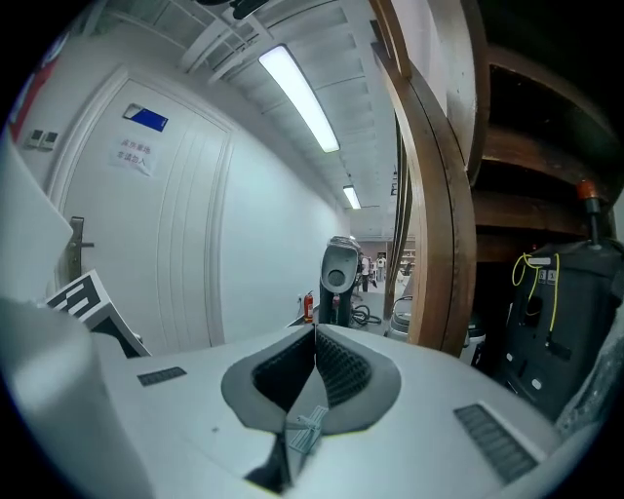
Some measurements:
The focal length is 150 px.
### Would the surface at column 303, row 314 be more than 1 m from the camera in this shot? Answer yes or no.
Yes.

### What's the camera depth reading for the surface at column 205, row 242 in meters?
0.92 m.

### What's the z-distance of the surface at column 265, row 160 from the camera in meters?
1.43 m.

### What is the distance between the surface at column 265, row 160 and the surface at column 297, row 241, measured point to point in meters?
1.13 m.

